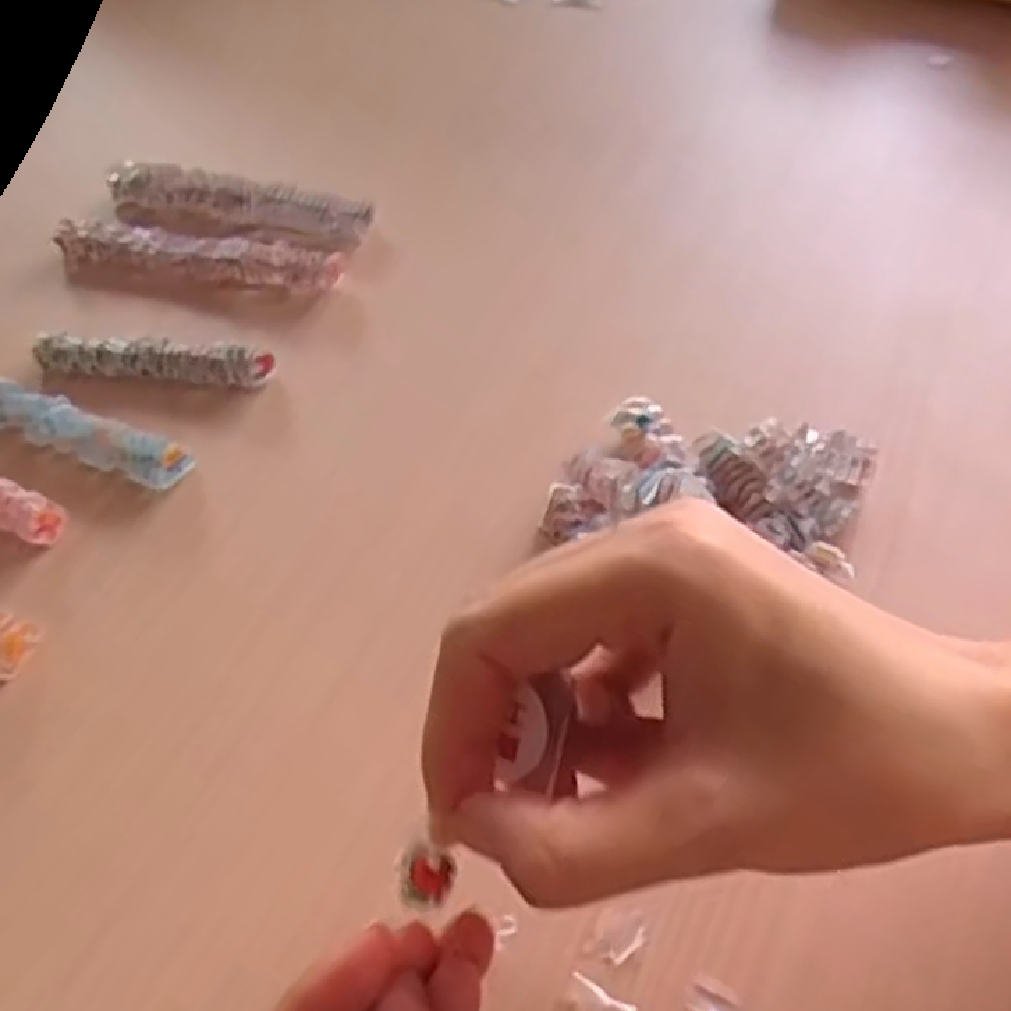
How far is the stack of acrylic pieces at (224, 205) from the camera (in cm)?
46.8
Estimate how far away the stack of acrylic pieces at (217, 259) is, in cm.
44.9
